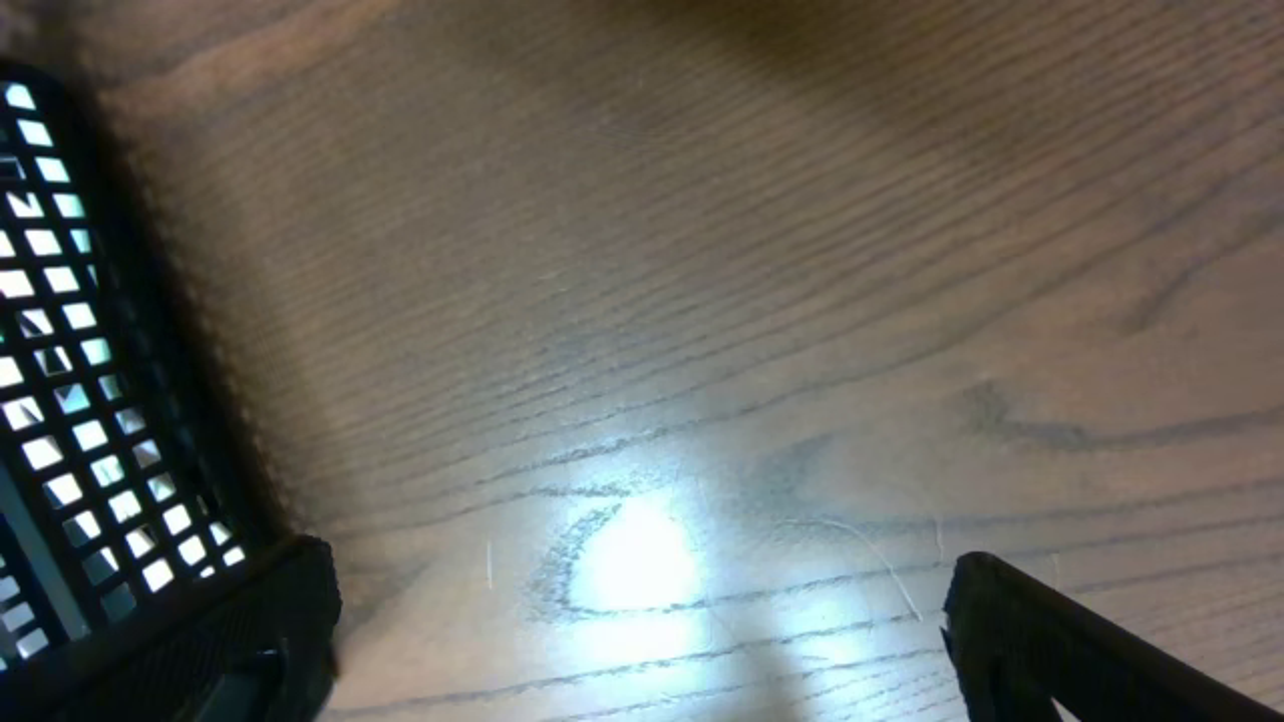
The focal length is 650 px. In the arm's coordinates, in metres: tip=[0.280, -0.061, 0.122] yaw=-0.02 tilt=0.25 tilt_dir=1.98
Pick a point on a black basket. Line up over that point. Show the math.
Black basket: pixel (197, 558)
Spot straight below the gripper: (680, 382)
Offset right in the image ≈ -0.163 m
Offset up in the image ≈ -0.060 m
Image right, in the arm's axes = (cos(yaw), sin(yaw)) = (cos(-0.02), sin(-0.02)) = (1.000, -0.020)
Image up, in the arm's axes = (-sin(yaw), cos(yaw)) = (0.020, 1.000)
Move = offset right × image right + offset up × image up = -0.163 × (1.000, -0.020) + (-0.060) × (0.020, 1.000) = (-0.164, -0.057) m
Goal = tip + move = (0.280, -0.061) + (-0.164, -0.057) = (0.116, -0.118) m
Length of the move = √((-0.164)² + (-0.057)²) = 0.174 m
Lined up before the move (within 0.02 m)? 0.174 ≥ 0.02, so no
